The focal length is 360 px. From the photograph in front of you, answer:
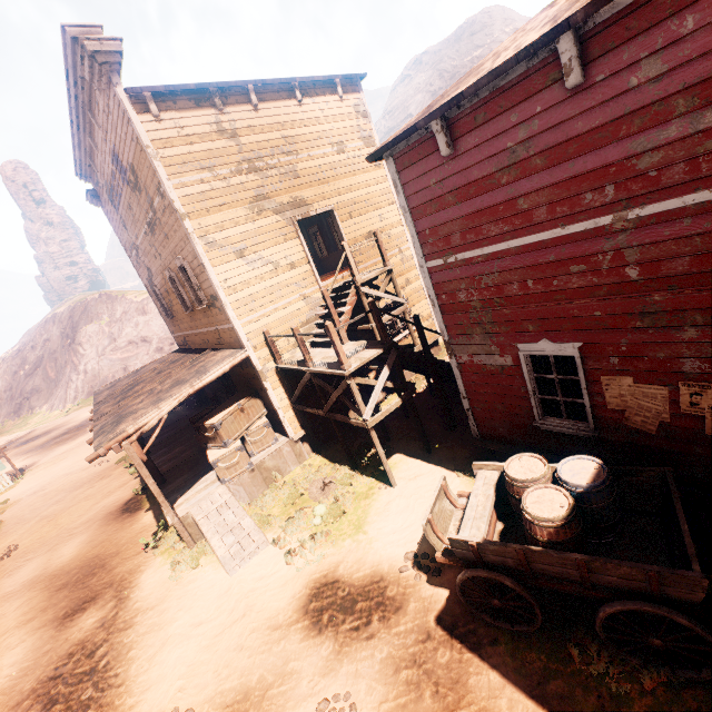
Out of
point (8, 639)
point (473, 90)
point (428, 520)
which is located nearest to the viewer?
point (473, 90)

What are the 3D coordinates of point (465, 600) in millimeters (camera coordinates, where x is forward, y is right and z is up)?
(5441, 1675, -3732)

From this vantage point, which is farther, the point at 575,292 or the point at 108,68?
the point at 108,68

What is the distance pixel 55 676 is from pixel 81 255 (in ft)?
286

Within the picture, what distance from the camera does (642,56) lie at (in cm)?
355

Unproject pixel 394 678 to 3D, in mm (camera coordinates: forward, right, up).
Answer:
(5234, 564, -4735)

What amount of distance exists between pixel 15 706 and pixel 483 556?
9.95 m

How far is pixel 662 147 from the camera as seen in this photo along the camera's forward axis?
12.3 feet

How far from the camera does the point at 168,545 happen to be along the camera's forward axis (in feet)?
33.8

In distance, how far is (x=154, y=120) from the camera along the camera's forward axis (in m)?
9.08

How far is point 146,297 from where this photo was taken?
168 feet

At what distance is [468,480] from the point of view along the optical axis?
8.29 metres

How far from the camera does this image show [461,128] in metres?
5.14

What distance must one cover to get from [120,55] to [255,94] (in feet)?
11.3

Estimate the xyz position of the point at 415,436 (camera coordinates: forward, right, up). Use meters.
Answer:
(10.77, 1.80, -2.44)

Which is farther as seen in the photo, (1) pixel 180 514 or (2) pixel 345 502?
(1) pixel 180 514

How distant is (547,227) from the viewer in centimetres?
491

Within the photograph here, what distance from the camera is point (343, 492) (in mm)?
9445

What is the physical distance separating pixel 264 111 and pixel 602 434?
39.7ft

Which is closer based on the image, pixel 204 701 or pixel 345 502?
pixel 204 701

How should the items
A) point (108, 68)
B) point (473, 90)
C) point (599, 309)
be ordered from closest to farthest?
point (473, 90), point (599, 309), point (108, 68)

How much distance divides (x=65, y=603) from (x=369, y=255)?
13908 mm

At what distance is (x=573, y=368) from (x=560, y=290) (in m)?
1.55
